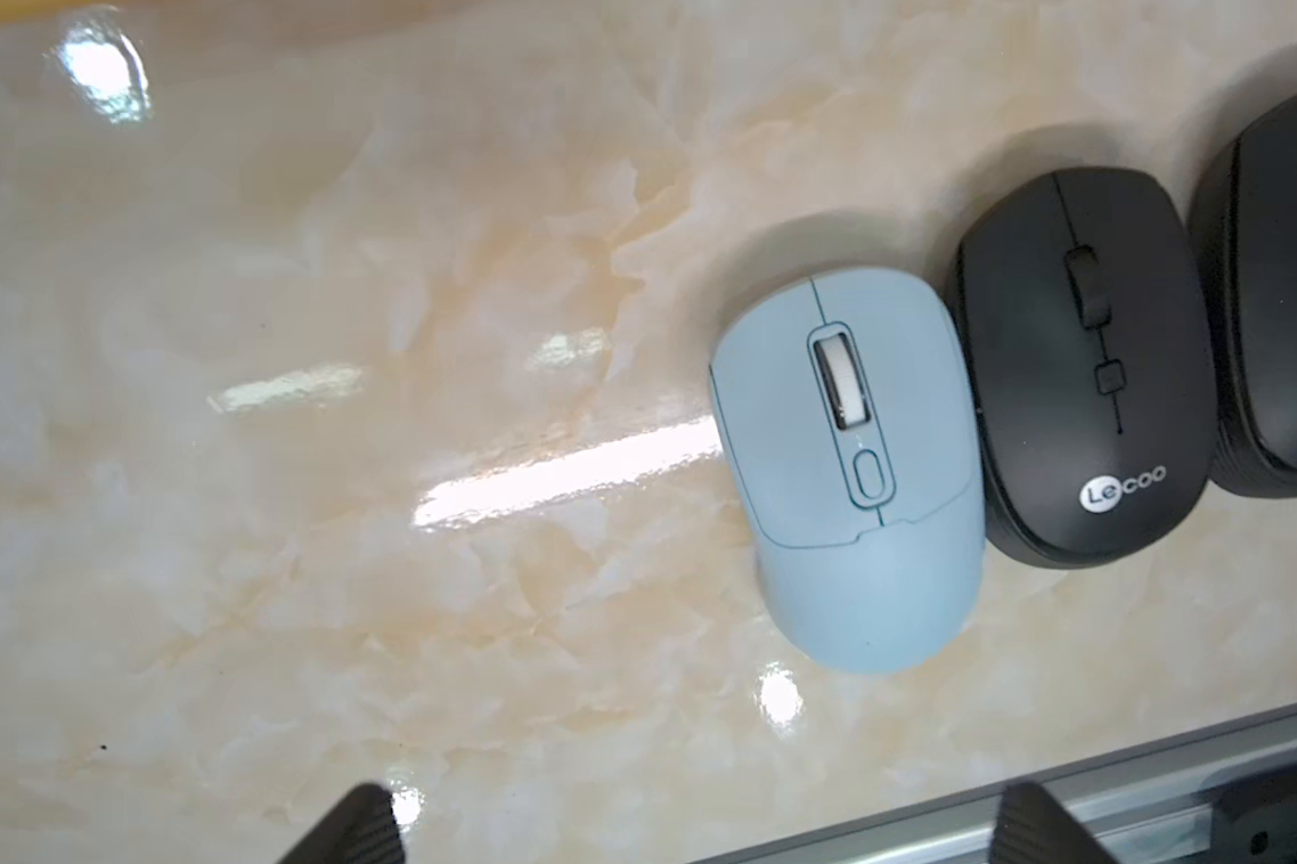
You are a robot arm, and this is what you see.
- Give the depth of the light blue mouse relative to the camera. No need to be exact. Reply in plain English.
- The distance from the camera to the light blue mouse is 17 centimeters.
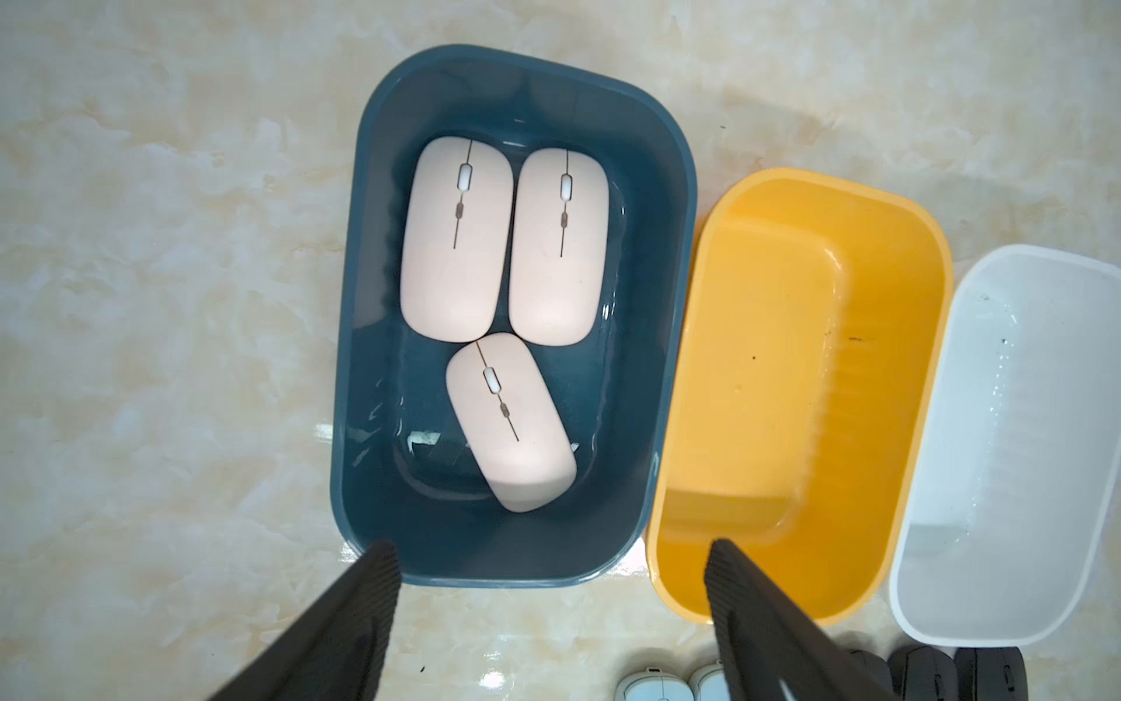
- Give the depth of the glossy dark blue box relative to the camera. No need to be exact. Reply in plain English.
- The distance from the camera to the glossy dark blue box is 25 centimeters.
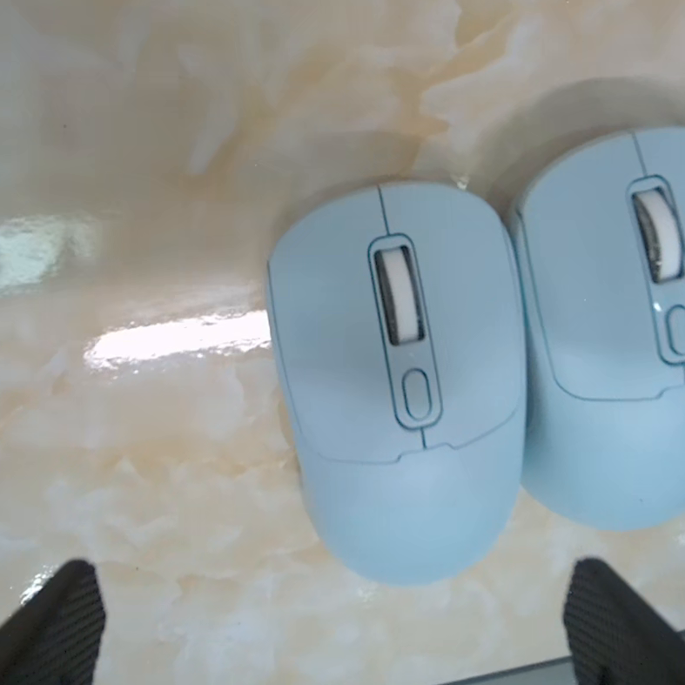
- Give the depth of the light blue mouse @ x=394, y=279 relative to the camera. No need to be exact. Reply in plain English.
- The distance from the camera to the light blue mouse @ x=394, y=279 is 13 centimeters.
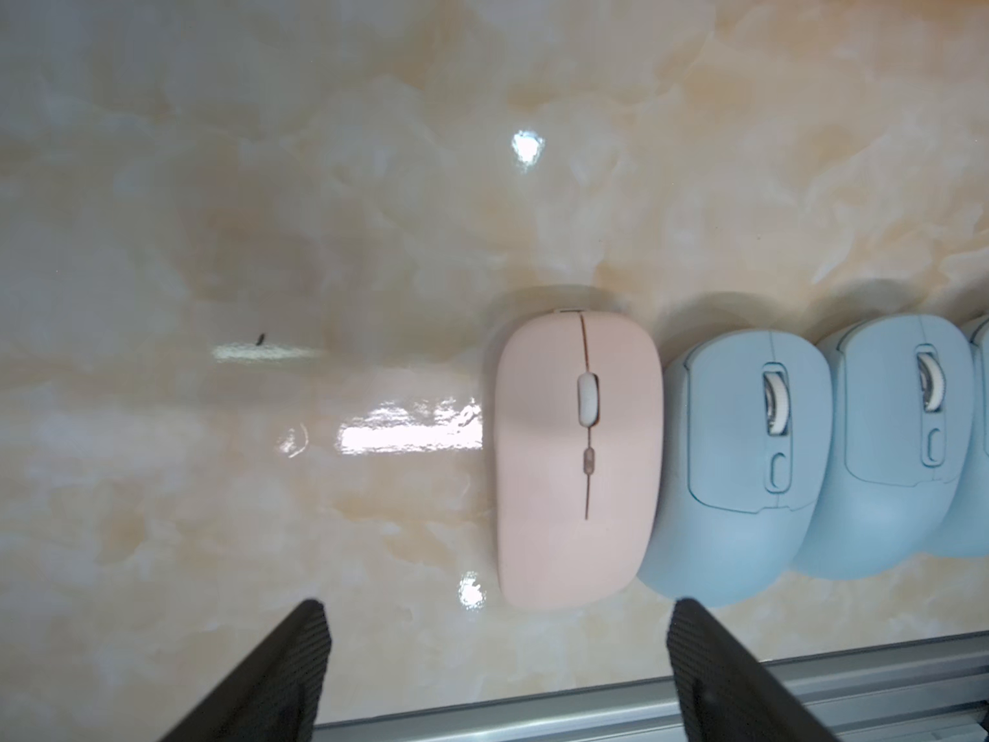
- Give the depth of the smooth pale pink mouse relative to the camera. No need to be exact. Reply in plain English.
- The distance from the camera to the smooth pale pink mouse is 14 centimeters.
